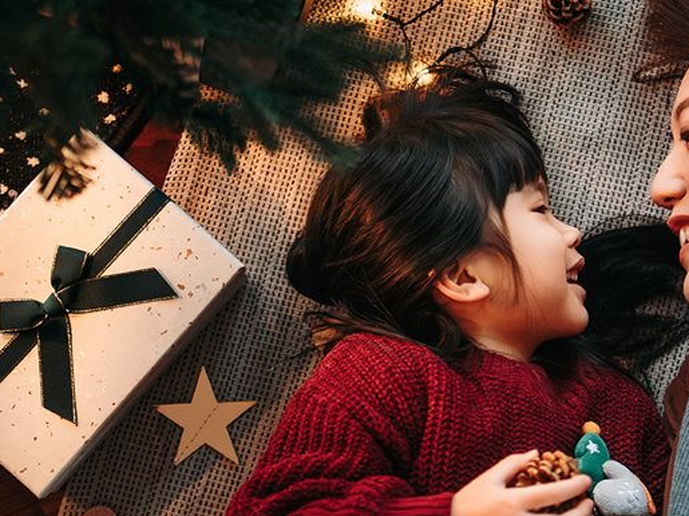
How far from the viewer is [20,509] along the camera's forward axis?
1.47 m

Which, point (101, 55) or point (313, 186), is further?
point (313, 186)

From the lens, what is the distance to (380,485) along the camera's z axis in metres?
1.16

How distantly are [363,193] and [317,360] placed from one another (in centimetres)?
26

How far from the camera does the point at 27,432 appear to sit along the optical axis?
4.48 feet

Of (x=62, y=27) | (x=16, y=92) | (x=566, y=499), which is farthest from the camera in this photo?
(x=566, y=499)

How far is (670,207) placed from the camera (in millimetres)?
1274

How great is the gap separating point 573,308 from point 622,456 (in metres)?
0.18

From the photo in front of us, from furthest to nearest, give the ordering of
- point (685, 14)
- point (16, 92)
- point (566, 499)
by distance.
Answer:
point (685, 14) > point (566, 499) > point (16, 92)

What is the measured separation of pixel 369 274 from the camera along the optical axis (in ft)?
4.23

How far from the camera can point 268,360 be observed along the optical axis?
1.46 m

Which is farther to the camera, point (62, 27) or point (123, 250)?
point (123, 250)

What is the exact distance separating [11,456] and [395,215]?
0.51 meters

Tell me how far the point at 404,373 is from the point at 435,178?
0.68ft

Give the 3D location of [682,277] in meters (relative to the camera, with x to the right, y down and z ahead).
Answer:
(0.40, 0.02, 1.40)

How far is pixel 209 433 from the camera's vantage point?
145 centimetres

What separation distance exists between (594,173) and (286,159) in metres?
0.38

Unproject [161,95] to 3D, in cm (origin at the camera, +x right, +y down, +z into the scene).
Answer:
(-12, -11, 80)

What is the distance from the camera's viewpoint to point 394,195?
1.26 metres

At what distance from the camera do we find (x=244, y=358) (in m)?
1.46

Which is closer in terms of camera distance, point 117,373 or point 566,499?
point 566,499

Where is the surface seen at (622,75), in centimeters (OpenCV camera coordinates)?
(35, -23, 144)

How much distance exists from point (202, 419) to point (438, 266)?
0.38 meters
